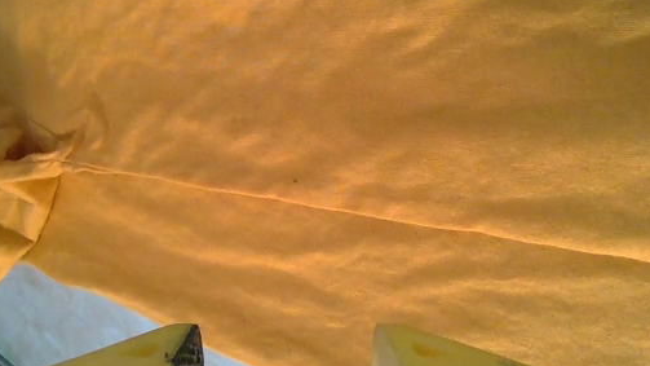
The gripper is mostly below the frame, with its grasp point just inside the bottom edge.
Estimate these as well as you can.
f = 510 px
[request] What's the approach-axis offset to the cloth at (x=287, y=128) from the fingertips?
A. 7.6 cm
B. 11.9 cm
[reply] B.
